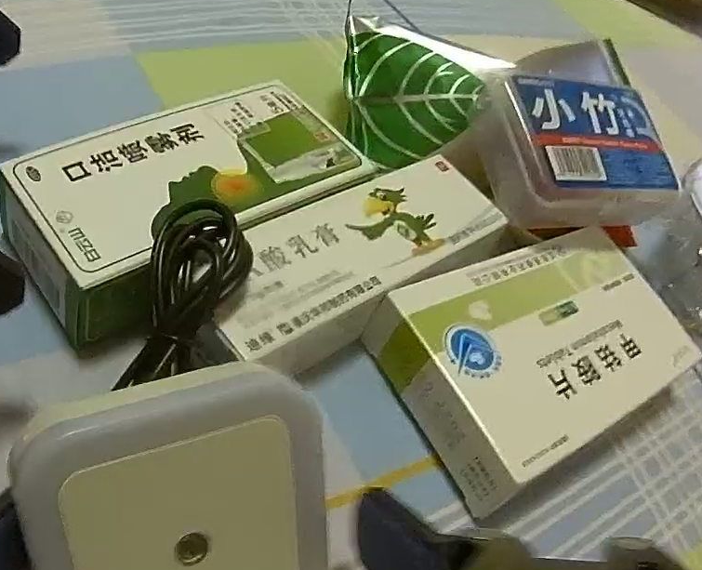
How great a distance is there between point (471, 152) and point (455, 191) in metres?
0.041

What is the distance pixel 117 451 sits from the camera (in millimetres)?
116

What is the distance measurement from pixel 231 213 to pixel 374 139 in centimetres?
10.3

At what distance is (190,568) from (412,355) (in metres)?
0.096

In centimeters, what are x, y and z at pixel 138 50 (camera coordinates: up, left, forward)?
(10.8, 9.2, 29.4)

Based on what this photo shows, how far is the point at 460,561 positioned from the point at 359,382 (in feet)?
0.390

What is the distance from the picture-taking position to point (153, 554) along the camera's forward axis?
122mm

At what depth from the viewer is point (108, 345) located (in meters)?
0.193

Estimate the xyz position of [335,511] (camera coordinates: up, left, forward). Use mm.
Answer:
(-61, 3, 183)

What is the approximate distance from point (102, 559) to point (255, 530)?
3.1 centimetres

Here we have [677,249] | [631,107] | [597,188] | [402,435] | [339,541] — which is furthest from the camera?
[677,249]

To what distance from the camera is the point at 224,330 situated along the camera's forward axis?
0.577 feet

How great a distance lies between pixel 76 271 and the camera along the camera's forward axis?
17.4 cm

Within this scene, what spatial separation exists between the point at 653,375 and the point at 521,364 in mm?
58

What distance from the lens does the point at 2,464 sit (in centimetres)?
16.0

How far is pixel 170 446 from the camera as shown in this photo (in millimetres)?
122

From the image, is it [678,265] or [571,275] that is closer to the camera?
[571,275]

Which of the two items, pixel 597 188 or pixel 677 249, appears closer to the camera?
pixel 597 188

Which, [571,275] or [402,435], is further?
[571,275]

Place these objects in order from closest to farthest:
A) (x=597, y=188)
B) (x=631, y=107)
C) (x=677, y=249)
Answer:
(x=597, y=188) → (x=631, y=107) → (x=677, y=249)

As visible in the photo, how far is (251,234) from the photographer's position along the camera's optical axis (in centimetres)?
20.1

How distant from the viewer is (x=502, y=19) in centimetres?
43.3

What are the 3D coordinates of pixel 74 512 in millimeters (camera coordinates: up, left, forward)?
(-41, 48, 113)
